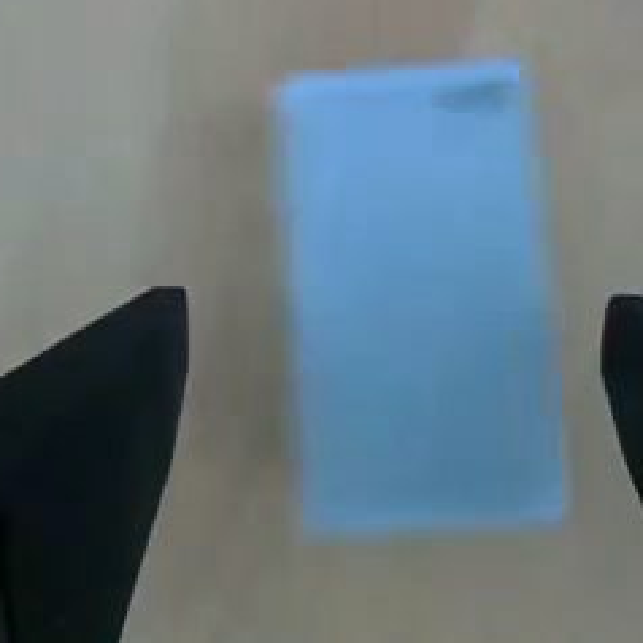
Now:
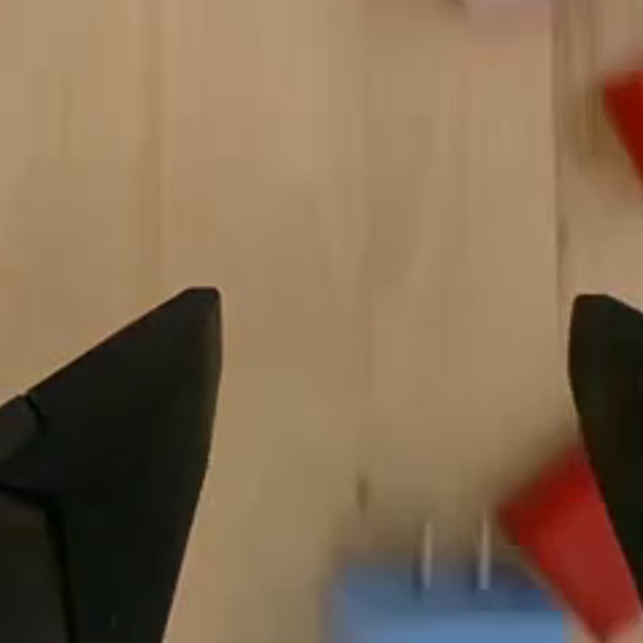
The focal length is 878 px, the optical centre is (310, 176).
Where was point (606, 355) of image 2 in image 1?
on the gripper
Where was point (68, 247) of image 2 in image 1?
[295, 571]
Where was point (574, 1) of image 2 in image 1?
out of view
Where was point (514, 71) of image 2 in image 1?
out of view
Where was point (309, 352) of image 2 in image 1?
out of view
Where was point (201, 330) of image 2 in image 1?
on the gripper
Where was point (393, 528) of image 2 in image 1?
out of view
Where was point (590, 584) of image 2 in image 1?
out of view
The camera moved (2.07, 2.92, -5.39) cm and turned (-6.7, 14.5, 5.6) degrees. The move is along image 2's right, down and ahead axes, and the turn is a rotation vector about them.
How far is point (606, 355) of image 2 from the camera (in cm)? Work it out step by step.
Match in image 1: it moves with the camera, so can't triangulate
Depth ≈ 9.3 cm
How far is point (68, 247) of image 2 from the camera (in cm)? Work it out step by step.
Match in image 1: (295, 571)
Lens distortion: small
With the camera's turn undone = (295, 571) rotated by (6.7, -14.5, -5.6) degrees = (107, 473)
Shift in y = 473 − 247 = 226 px
Pixels from centre = 473 − 176 = 297 px
Depth = (focal length × move down − pixels from centre × move ahead) ÷ shift = (878 × 2.92 − 297 × (-5.39)) ÷ 226 = (2563.76 − (-1600.83)) ÷ 226 = 4164.59 ÷ 226 = 18.4 cm
